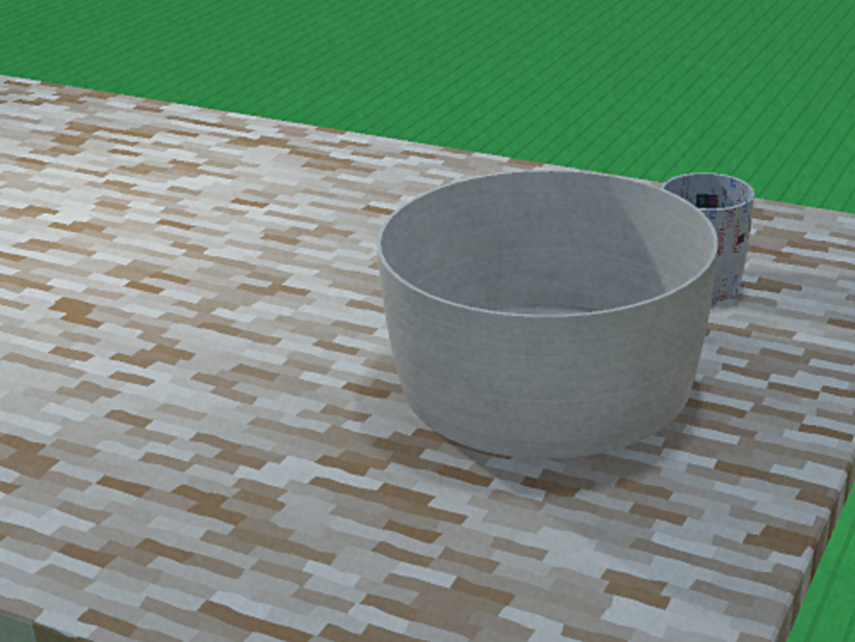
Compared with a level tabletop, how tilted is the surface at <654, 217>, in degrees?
88
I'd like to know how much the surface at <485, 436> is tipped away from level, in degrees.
79
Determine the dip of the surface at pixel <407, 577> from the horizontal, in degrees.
0
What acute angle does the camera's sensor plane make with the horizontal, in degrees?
61
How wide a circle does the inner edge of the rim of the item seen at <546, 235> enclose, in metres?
0.208
